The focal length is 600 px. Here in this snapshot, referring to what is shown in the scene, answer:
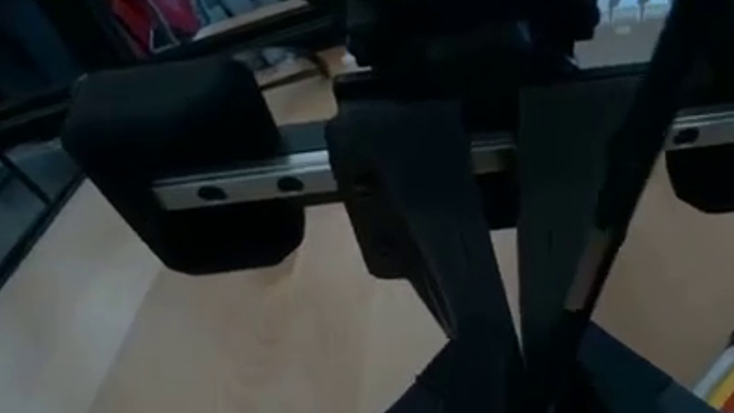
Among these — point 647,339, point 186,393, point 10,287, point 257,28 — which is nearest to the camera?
point 647,339

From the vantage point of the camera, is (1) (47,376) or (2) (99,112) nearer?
(2) (99,112)

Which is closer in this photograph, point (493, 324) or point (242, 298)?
point (493, 324)

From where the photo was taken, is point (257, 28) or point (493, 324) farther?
point (257, 28)

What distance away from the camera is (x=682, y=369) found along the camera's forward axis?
0.182m

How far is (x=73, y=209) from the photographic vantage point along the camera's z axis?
45.1cm

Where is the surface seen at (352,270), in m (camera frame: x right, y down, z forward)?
(-0.006, 0.030, 0.286)

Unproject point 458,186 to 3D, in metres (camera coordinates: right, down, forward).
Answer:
(0.019, -0.004, 0.122)

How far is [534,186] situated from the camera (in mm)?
116

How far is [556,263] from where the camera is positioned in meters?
0.102

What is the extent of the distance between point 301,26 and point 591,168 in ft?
1.409

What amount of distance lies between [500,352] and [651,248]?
0.562 ft

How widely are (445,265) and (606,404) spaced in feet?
0.157

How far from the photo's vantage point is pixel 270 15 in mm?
575

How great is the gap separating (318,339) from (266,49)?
30.1cm

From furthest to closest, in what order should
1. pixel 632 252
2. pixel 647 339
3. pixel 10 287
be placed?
pixel 10 287 → pixel 632 252 → pixel 647 339

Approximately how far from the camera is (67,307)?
0.355 meters

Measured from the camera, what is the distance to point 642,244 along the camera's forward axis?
227 mm

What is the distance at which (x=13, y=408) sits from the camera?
0.302 meters

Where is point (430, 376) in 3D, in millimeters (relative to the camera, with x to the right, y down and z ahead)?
(8, 22, 75)

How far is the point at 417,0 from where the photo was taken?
0.485 feet

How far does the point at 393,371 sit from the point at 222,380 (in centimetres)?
7.8

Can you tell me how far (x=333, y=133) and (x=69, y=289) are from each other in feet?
0.924
